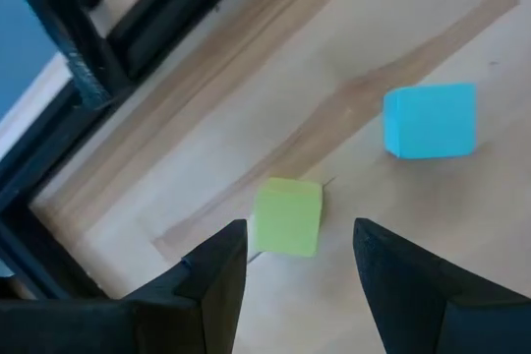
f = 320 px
- If you sort the yellow-green block @ <287, 206> and the teal block @ <429, 114> by negative x ascending, which is at index 0, the yellow-green block @ <287, 206> or the teal block @ <429, 114>?
= the teal block
- Which of the yellow-green block @ <287, 206> or the teal block @ <429, 114> has the larger y coordinate if y increases upward in the image?
= the teal block
- If someone meant to list the teal block @ <429, 114> and the yellow-green block @ <287, 206> from right to left but mistakenly went left to right, which would they name first, the yellow-green block @ <287, 206> or the teal block @ <429, 114>?
= the yellow-green block
